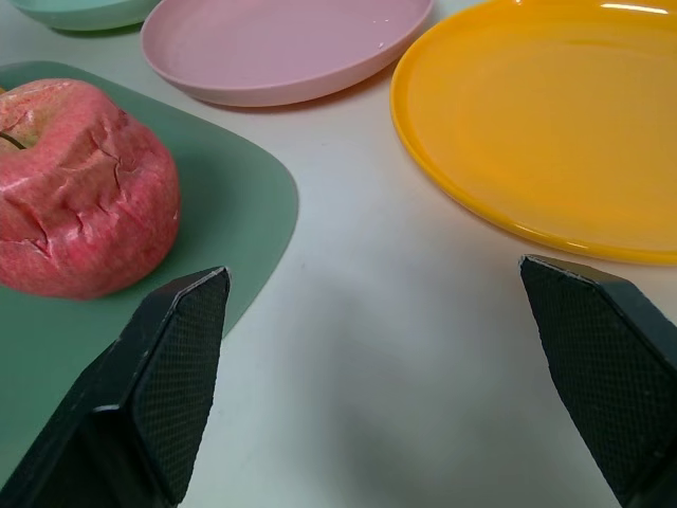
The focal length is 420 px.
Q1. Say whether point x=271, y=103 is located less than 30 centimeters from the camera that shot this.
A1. Yep.

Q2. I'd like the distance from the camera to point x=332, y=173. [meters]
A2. 0.209 meters.

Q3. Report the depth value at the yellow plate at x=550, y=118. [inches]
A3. 8.0 inches.

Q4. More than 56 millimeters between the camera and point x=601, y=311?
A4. Yep.

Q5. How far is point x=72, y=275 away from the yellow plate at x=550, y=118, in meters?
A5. 0.218 meters.

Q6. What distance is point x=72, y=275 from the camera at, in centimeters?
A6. 14.0 centimeters.

